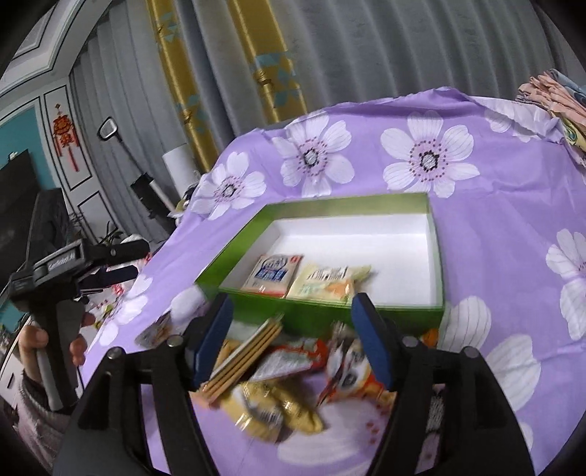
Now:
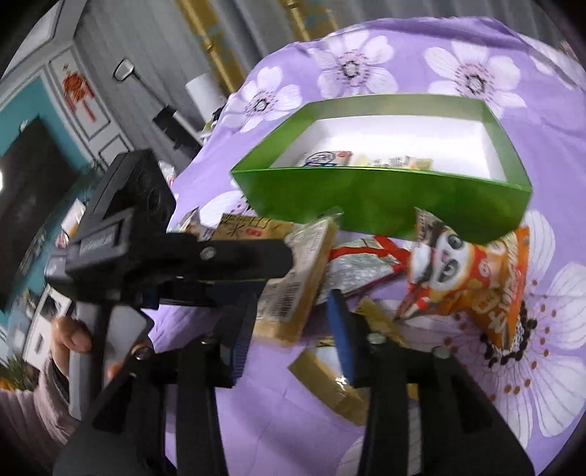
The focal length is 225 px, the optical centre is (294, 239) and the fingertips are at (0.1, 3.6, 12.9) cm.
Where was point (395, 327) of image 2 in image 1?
[314, 412]
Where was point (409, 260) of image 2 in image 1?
[327, 361]
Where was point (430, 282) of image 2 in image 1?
[338, 383]
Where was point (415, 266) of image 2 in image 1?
[328, 368]
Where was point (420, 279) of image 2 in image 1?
[333, 379]
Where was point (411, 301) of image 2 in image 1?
[326, 394]
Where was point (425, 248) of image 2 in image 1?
[337, 355]
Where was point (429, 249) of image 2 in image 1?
[341, 356]
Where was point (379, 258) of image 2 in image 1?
[307, 356]
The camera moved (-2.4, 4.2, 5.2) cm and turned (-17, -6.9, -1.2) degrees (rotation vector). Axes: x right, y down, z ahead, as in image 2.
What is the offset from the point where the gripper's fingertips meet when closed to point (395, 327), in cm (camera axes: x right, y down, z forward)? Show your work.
Same point in image 1: (314, 412)
Lens distortion: too large to triangulate
Depth by eye ≈ 11.9 cm
Right of the camera ≈ 6.1 cm
Down from the camera ≈ 5.4 cm
From the fingertips = (right, down, depth) - fingertips = (6.1, 5.4, 11.9) - (0.1, 3.6, 12.9) = (6.0, 1.8, -1.0) cm
Between the fingers? no
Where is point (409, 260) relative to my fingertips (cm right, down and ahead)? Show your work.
Same point in image 1: (327, 361)
Lens distortion: too large to triangulate
Depth by eye ≈ 13.6 cm
Right of the camera ≈ 7.7 cm
Down from the camera ≈ 1.4 cm
From the fingertips = (right, down, depth) - fingertips = (7.7, 1.4, 13.6) - (0.1, 3.6, 12.9) = (7.6, -2.2, 0.7) cm
Between the fingers? no
